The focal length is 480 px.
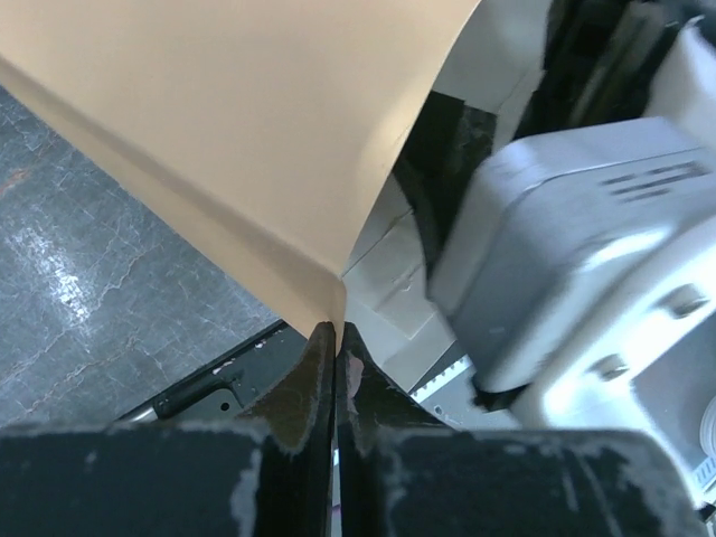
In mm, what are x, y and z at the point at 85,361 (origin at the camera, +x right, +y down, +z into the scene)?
(-179, 61, 310)

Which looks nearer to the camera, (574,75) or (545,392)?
(545,392)

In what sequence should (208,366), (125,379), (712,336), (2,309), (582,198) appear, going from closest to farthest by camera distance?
(582,198) → (2,309) → (125,379) → (208,366) → (712,336)

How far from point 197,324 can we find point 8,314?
114 millimetres

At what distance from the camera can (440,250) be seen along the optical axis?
164 millimetres

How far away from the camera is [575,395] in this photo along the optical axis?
0.087 meters

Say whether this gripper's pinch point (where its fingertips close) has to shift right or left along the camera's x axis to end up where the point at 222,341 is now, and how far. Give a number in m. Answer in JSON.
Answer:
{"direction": "left", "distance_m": 0.092}

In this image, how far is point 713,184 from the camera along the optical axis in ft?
0.251

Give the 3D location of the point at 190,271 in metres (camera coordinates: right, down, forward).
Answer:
(-0.117, 0.002, 0.332)

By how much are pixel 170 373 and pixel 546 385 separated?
304mm

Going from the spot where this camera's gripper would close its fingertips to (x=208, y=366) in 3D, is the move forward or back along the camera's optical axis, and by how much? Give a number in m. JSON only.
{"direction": "forward", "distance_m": 0.197}

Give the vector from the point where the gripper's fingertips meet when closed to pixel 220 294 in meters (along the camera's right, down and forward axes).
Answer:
(-0.092, 0.000, 0.194)

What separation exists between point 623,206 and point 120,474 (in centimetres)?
7.1

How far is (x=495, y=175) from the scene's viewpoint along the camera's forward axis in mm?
76

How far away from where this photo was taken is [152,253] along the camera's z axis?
1.048ft

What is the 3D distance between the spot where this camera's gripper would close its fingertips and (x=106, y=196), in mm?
227

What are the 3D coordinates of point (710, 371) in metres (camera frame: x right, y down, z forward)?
(0.453, 0.133, 0.631)

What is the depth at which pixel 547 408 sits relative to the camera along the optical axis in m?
0.087

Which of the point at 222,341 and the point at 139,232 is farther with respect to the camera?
the point at 222,341

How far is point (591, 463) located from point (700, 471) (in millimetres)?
807

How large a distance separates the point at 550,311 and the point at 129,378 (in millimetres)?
319

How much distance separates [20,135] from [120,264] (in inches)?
3.71

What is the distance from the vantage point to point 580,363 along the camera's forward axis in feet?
0.264

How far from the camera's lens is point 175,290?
32.9cm

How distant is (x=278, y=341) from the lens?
0.366 m

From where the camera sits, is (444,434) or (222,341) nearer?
(444,434)

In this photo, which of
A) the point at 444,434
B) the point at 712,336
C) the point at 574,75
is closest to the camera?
the point at 444,434
